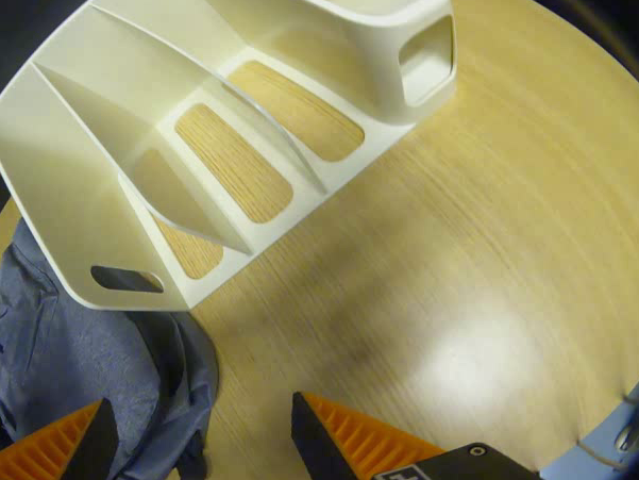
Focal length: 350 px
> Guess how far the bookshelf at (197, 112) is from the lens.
345 millimetres or so.
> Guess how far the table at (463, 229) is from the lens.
258 millimetres or so.
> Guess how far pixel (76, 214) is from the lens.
243 millimetres or so.
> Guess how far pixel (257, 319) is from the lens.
279 millimetres or so.
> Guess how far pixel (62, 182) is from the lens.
257 millimetres or so.
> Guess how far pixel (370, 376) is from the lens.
248 millimetres or so.
